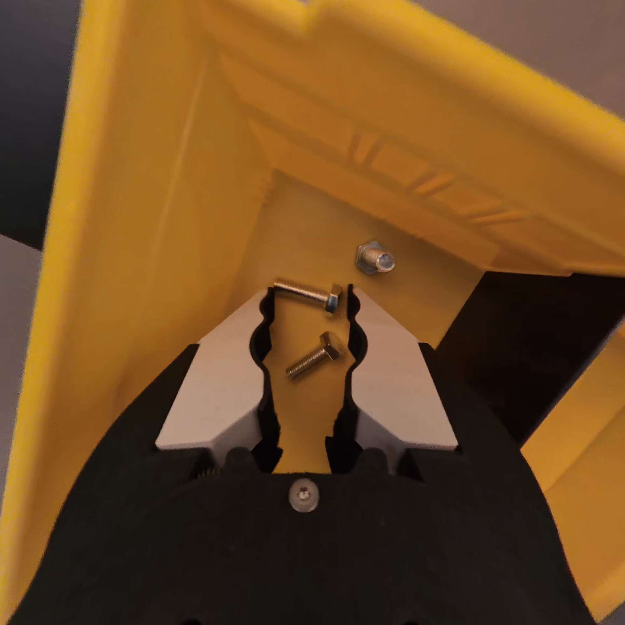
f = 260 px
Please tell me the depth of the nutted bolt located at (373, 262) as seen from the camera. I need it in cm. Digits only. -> 12.0
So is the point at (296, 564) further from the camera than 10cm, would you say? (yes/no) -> no
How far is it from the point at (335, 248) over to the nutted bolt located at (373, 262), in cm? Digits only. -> 3.5
